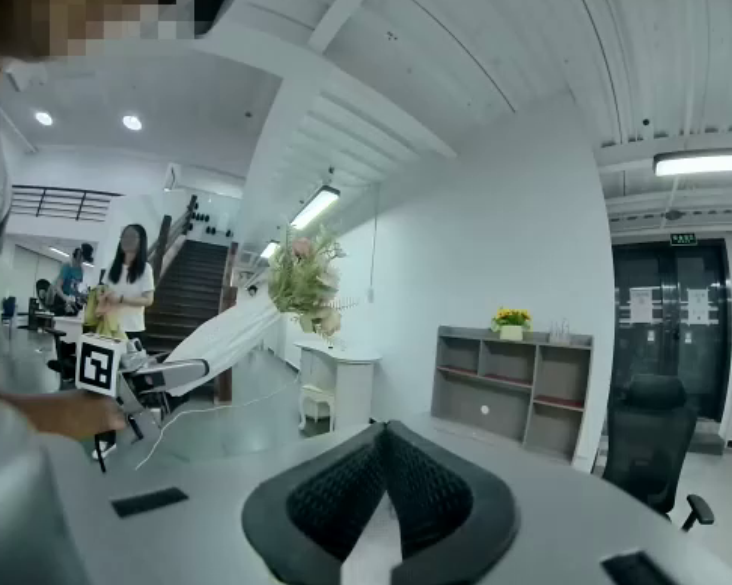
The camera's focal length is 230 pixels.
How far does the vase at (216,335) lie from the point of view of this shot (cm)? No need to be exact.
Roughly 31 cm from the viewpoint.
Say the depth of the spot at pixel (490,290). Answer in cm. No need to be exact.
It's roughly 122 cm from the lens.
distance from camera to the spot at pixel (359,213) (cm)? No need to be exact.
Somewhere near 263 cm.
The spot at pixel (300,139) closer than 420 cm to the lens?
Yes.
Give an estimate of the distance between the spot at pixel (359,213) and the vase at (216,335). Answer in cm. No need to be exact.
Roughly 252 cm in a straight line.
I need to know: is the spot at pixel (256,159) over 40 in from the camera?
Yes.
